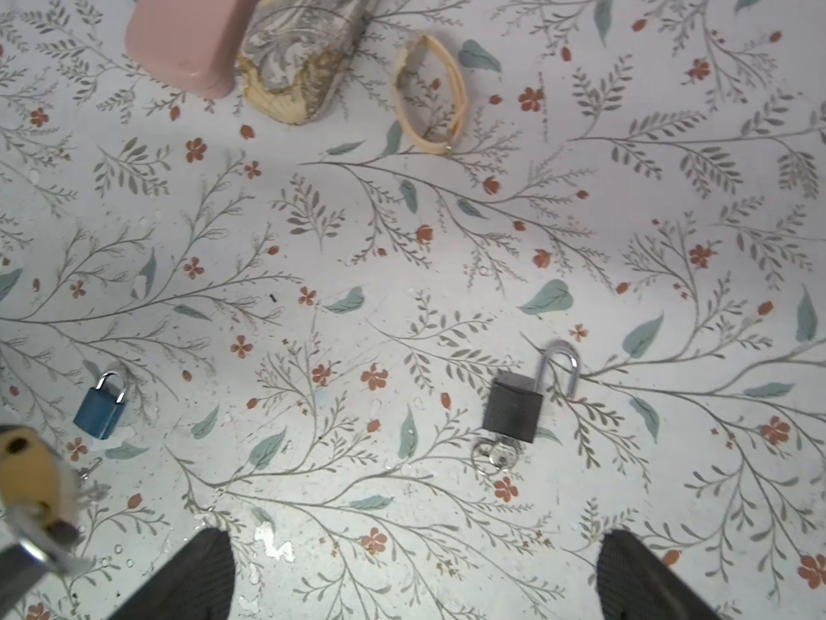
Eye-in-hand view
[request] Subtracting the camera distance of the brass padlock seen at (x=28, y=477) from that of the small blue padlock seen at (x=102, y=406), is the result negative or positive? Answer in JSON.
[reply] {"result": "positive"}
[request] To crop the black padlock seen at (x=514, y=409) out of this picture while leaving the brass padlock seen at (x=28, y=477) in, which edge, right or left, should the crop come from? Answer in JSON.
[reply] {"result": "right"}
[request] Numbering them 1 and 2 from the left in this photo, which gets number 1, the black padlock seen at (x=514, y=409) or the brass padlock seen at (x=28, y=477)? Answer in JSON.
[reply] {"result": "the brass padlock"}
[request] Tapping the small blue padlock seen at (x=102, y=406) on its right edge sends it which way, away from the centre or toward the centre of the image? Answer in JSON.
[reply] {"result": "away from the centre"}
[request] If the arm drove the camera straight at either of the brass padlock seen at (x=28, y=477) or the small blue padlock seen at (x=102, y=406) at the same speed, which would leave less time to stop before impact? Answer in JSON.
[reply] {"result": "the brass padlock"}
